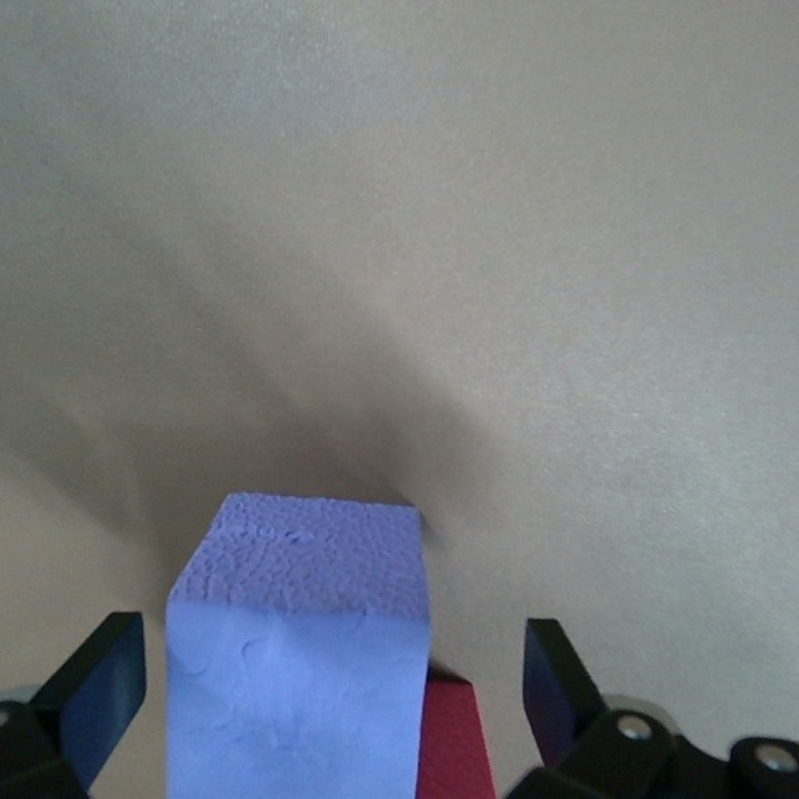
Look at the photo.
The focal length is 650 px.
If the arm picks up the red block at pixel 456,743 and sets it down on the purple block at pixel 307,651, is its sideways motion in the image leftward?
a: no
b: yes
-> b
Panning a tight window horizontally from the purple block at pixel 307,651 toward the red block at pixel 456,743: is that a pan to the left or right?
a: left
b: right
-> b
